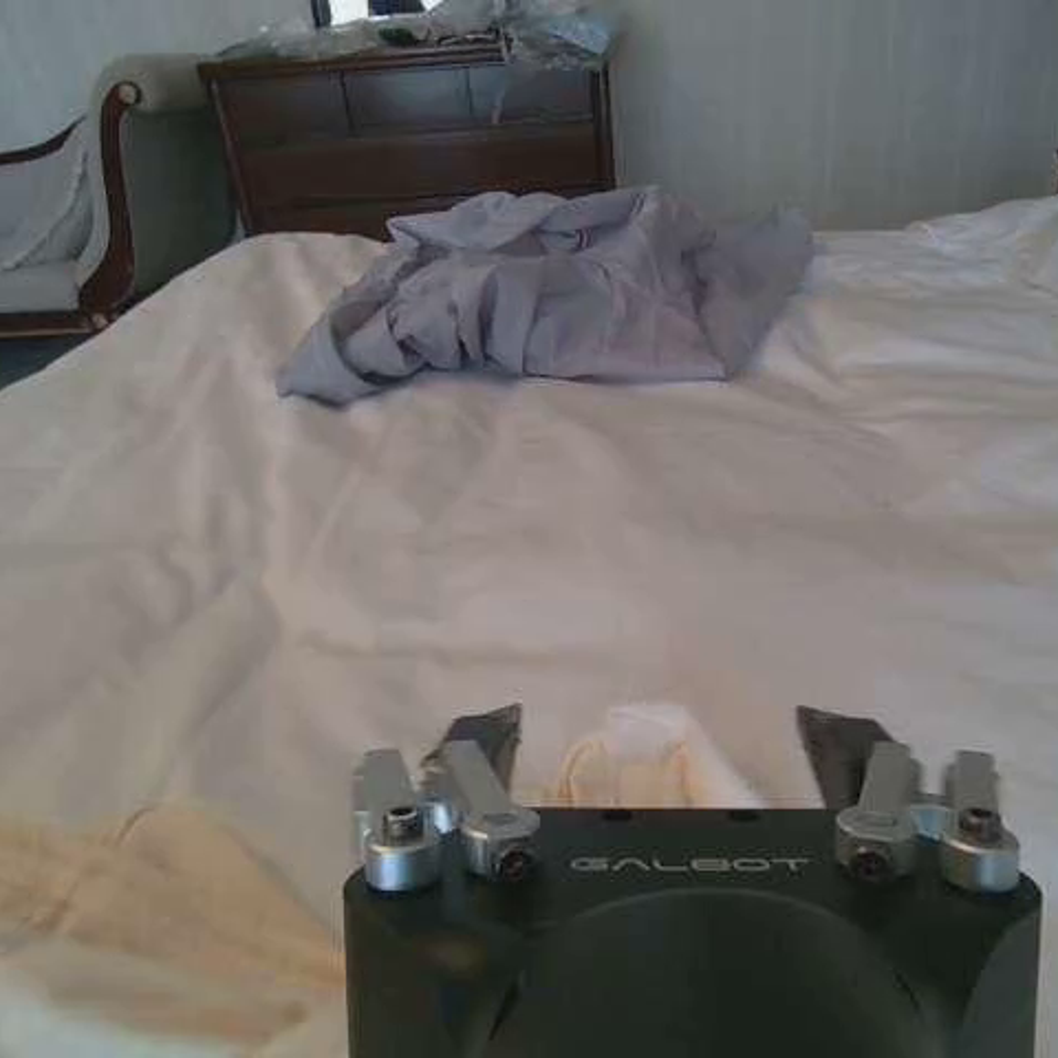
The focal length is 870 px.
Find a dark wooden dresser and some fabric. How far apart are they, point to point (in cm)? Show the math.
Dark wooden dresser: at (351, 142), depth ≈ 252.3 cm
Fabric: at (611, 285), depth ≈ 77.4 cm
Offset across the image ≈ 121.3 cm
Depth offset = 252.3 − 77.4 = 174.9 cm
Straight-line distance = √(offset across the image² + depth offset²) = √(121.3² + 174.9²) = 212.8 cm
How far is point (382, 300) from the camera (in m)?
0.77
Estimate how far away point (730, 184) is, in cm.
304.7
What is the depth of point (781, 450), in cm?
58.9
